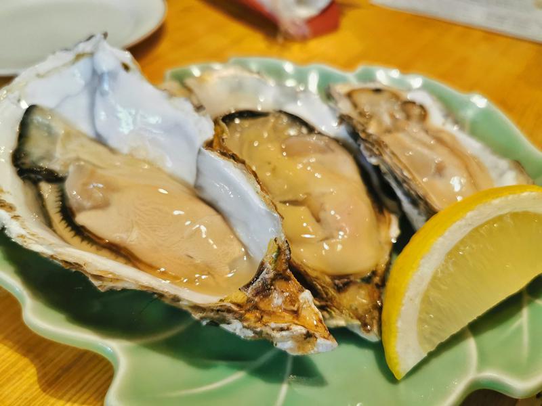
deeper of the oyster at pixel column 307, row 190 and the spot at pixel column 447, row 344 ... oyster at pixel column 307, row 190
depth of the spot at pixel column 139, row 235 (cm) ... 19.9
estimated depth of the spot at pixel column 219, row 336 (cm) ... 18.9
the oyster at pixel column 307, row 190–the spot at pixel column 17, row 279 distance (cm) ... 8.8
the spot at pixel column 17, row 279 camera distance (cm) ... 18.6
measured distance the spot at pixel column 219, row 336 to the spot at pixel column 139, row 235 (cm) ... 3.7
